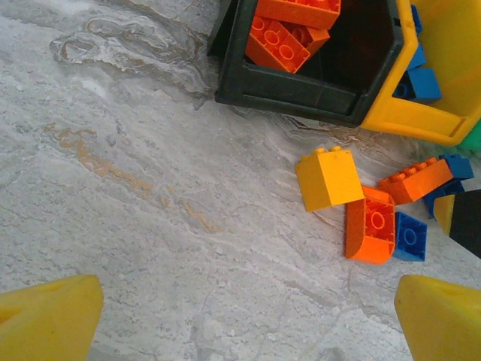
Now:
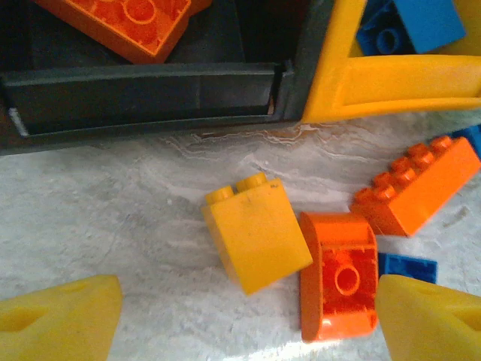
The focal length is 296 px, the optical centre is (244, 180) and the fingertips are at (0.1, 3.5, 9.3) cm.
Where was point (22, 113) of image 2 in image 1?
[245, 83]
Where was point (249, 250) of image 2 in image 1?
[335, 181]
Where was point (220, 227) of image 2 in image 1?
[321, 165]
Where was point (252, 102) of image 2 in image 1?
[340, 108]
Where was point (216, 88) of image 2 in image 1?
[328, 95]
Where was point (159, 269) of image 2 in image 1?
[270, 195]
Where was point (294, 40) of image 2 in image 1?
[369, 81]
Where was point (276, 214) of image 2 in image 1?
[348, 167]
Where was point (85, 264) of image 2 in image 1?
[232, 180]
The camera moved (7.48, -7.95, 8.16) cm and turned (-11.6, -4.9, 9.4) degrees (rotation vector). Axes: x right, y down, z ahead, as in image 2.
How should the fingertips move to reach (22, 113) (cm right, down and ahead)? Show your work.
In image 1: (245, 83)
Lens distortion: small
Corrected for the turn = (245, 83) rotated by (11.6, 4.9, -9.4) degrees = (249, 10)
Disparity in x = 249 - 22 = 227 px
Pixels from centre = 249 - 244 = 5 px
Depth = (focal length × move right - pixels from centre × move ahead) / disparity = (296 × 7.48 - 5 × 8.16) / 227 = (2214.08 - 40.8) / 227 = 2173.28 / 227 = 9.6 cm
Right of the camera = (x - centre x) × depth / focal length = (22 - 244) × 9.6 / 296 = -7.2 cm
Down from the camera = (y - centre y) × depth / focal length = (113 - 180) × 9.6 / 296 = -2.2 cm
From the fingertips = (right, down, depth) - fingertips = (-7.2, -2.2, 9.6) - (0.1, 3.5, 9.3) = (-7.3, -5.7, 0.3) cm
Between the fingers? no
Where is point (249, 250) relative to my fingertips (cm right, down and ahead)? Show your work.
In image 1: (335, 181)
Lens distortion: small
Corrected for the turn = (335, 181) rotated by (11.6, 4.9, -9.4) degrees = (360, 101)
Disparity in y = 101 - 250 = -149 px
Pixels from centre = 101 - 180 = -79 px
Depth = (focal length × move down - pixels from centre × move ahead) / disparity = (296 × (-7.95) - (-79) × 8.16) / (-149) = (-2353.2 - (-644.64)) / (-149) = -1708.56 / (-149) = 11.5 cm
Right of the camera = (x - centre x) × depth / focal length = (249 - 244) × 11.5 / 296 = 0.2 cm
Down from the camera = (y - centre y) × depth / focal length = (250 - 180) × 11.5 / 296 = 2.7 cm
From the fingertips = (right, down, depth) - fingertips = (0.2, 2.7, 11.5) - (0.1, 3.5, 9.3) = (0.1, -0.8, 2.2) cm
Between the fingers? no
